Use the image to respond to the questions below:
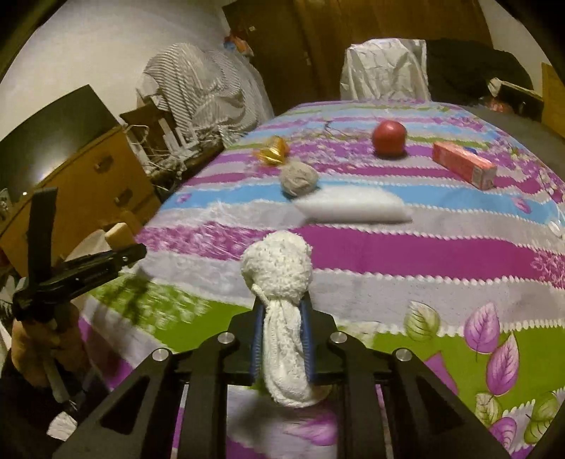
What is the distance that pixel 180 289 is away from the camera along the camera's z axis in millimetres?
212

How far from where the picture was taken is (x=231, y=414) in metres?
0.105

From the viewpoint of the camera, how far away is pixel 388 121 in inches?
13.39

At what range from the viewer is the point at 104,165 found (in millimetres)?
683

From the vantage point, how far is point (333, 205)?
0.225 meters

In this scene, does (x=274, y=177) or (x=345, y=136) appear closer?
(x=274, y=177)

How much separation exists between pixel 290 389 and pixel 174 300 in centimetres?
17.1

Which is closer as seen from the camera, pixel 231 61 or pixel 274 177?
pixel 274 177

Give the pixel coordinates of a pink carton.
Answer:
(463, 164)

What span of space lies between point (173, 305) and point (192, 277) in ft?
0.127

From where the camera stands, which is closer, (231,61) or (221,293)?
(221,293)

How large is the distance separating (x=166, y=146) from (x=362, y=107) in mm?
1275

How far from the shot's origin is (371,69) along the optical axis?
104.9 cm

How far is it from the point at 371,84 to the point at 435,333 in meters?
1.611

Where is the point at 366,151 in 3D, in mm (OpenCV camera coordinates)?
(175, -187, 400)

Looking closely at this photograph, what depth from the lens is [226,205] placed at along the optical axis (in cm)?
34.1

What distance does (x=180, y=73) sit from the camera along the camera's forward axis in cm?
105.0

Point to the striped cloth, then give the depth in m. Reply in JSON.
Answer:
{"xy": [406, 247], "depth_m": 0.183}

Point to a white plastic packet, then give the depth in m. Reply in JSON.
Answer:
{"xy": [353, 208], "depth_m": 0.220}

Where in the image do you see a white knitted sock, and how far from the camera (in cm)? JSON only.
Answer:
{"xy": [281, 300], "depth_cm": 10.4}

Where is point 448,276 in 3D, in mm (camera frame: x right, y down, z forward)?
(139, 30, 141)
